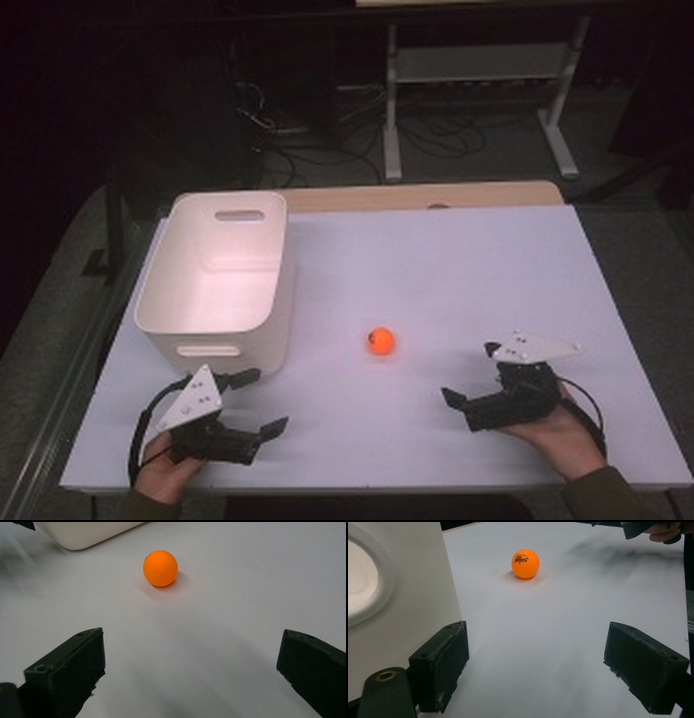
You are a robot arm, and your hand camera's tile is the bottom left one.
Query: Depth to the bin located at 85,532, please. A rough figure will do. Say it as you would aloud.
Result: Twenty-six centimetres
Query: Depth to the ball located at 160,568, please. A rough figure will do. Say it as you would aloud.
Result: Nineteen centimetres
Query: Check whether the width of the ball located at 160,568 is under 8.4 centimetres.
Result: Yes
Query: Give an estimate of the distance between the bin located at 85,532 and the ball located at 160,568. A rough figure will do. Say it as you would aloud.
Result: Sixteen centimetres
